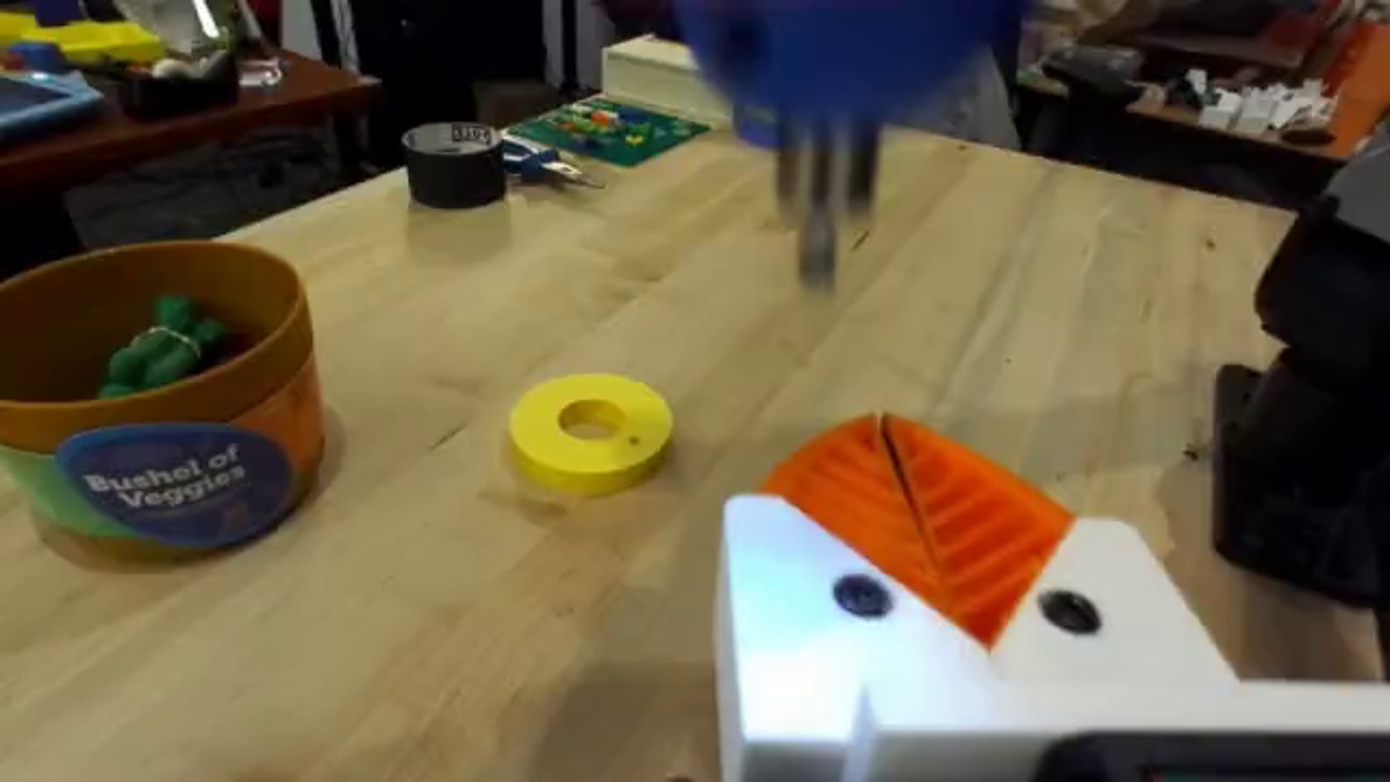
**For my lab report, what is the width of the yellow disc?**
roughly 8.4 centimetres

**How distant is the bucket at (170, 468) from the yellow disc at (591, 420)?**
roughly 20.3 centimetres

